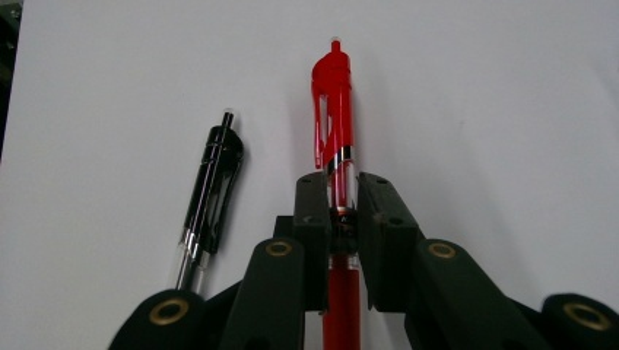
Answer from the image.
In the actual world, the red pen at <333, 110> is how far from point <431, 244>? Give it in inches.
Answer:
2.1 in
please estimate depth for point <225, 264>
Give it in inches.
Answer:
4.7 in
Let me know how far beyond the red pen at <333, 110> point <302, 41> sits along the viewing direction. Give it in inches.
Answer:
2.3 in
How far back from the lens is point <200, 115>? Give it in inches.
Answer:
5.7 in
